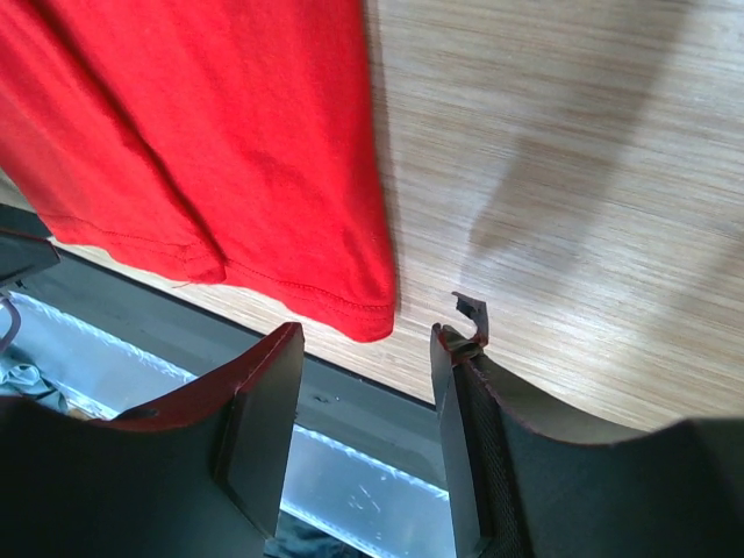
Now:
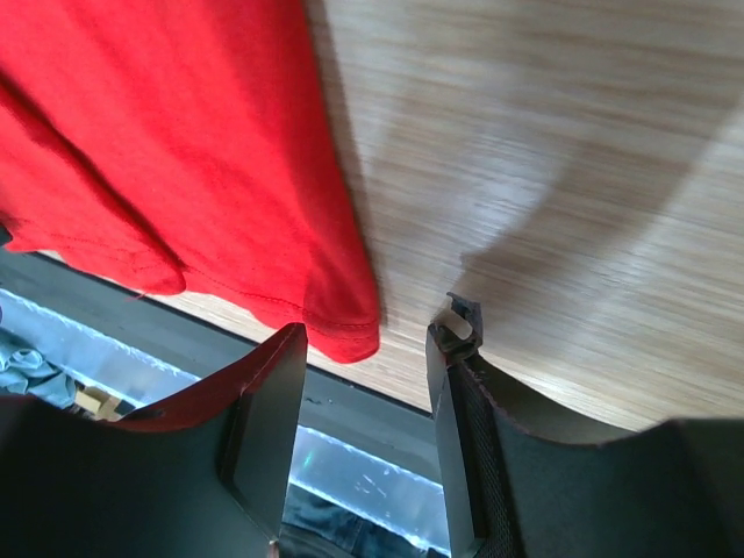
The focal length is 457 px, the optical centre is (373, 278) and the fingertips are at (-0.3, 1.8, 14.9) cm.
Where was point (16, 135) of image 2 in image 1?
[109, 141]
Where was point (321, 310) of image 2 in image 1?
[347, 294]
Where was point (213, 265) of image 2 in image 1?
[255, 256]
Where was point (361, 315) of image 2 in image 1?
[381, 297]
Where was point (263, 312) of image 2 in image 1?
[294, 298]
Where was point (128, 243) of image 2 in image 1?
[182, 237]
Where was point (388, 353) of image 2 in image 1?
[397, 341]
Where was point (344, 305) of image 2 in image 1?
[367, 288]
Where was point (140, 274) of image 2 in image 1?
[188, 265]
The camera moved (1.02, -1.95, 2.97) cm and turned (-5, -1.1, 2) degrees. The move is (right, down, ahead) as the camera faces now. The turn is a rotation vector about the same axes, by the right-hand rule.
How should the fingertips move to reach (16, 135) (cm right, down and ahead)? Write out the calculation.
Same point in image 1: (109, 141)
Lens distortion: small
Corrected for the turn = (109, 141) rotated by (5, 1.1, -2) degrees = (108, 108)
Shift in x = 108 - 16 = 92 px
Pixels from centre = 108 - 373 = -265 px
Depth = (focal length × move right - pixels from centre × move ahead) / shift = (457 × 1.02 - (-265) × 2.97) / 92 = (466.14 - (-787.05)) / 92 = 1253.19 / 92 = 13.6 cm
Right of the camera ≈ -10.8 cm
Down from the camera ≈ -4.3 cm
From the fingertips = (right, down, depth) - fingertips = (-10.8, -4.3, 13.6) - (-0.3, 1.8, 14.9) = (-10.5, -6.1, -1.3) cm
If I closed now, would that point be between the fingertips? no
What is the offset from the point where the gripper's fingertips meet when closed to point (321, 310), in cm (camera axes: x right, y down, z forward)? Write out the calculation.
Same point in image 1: (347, 294)
Lens distortion: small
Corrected for the turn = (347, 294) rotated by (5, 1.1, -2) degrees = (356, 255)
Shift in y = 255 - 310 = -55 px
Pixels from centre = 255 - 278 = -23 px
Depth = (focal length × move down - pixels from centre × move ahead) / shift = (457 × (-1.95) - (-23) × 2.97) / (-55) = (-891.15 - (-68.31)) / (-55) = -822.84 / (-55) = 15.0 cm
Right of the camera = (x - centre x) × depth / focal length = (321 - 373) × 15.0 / 457 = -1.7 cm
Down from the camera = (y - centre y) × depth / focal length = (310 - 278) × 15.0 / 457 = 1.1 cm
From the fingertips = (right, down, depth) - fingertips = (-1.7, 1.1, 15.0) - (-0.3, 1.8, 14.9) = (-1.4, -0.7, 0.1) cm
If I closed now, would that point be between the fingertips? maybe
